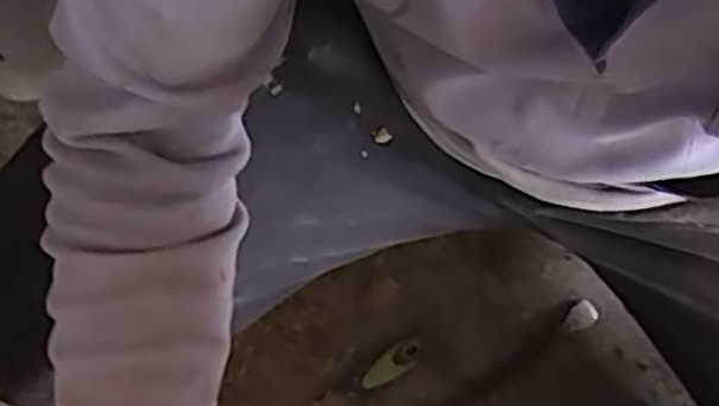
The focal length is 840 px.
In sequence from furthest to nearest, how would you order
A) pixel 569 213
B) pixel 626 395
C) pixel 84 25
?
1. pixel 626 395
2. pixel 569 213
3. pixel 84 25

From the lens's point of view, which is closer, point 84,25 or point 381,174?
point 84,25

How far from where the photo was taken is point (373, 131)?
0.52 metres

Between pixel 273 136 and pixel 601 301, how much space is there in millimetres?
418

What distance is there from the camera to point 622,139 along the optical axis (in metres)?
0.39

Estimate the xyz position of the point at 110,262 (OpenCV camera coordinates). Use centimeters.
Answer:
(-10.8, 2.6, 37.3)

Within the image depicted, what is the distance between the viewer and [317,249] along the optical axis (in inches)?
20.91

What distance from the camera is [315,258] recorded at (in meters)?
0.54

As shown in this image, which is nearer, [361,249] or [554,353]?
[361,249]

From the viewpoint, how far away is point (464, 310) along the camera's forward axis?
781 millimetres

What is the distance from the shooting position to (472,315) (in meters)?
0.78

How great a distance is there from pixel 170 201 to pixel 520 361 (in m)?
0.47

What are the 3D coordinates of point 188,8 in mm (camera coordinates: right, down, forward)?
(-67, -76, 330)

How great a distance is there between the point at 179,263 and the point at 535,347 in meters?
0.47

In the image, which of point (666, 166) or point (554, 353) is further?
point (554, 353)

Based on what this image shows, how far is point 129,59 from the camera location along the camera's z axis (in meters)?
0.34

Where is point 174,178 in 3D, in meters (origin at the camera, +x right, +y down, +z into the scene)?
(-0.084, -0.011, 0.386)

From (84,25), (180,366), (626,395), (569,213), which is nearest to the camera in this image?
(84,25)

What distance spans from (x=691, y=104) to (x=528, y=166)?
0.10 m

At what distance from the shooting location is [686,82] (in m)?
0.33

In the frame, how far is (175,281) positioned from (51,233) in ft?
0.22

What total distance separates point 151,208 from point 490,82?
17.0cm

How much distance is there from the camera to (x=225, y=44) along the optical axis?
353 mm
